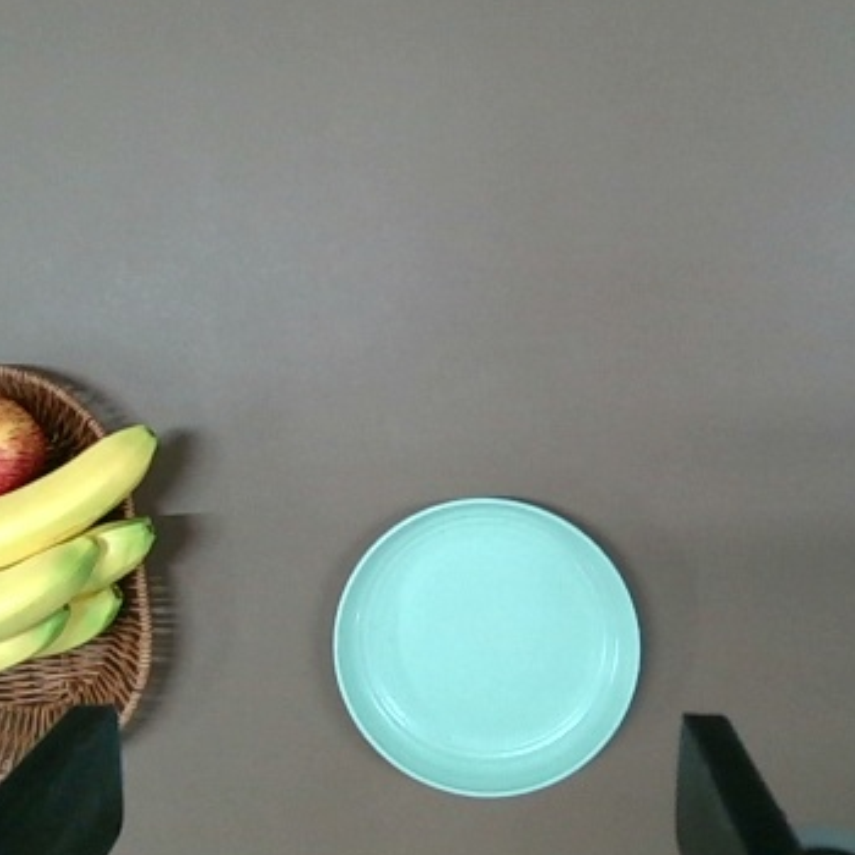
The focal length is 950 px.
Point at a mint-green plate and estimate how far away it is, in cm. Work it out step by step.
Location: (484, 619)
Opposite edges: (335, 647), (638, 647)
Size in the image = 638 - 335 = 303 px
Physical size ≈ 19.8 cm
Distance = focal length * physical size / size in the image = 950 * 19.8 / 303 = 62.1 cm
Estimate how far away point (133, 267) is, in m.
0.63
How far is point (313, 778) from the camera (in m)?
0.65
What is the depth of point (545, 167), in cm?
61.2
